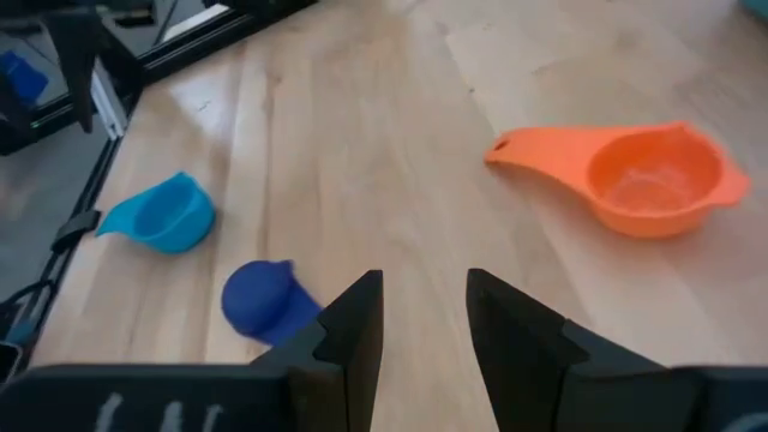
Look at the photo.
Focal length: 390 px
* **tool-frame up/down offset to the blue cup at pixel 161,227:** 0.069 m down
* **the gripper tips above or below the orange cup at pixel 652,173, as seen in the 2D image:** below
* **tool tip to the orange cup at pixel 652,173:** 0.170 m
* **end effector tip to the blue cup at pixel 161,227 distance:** 0.305 m
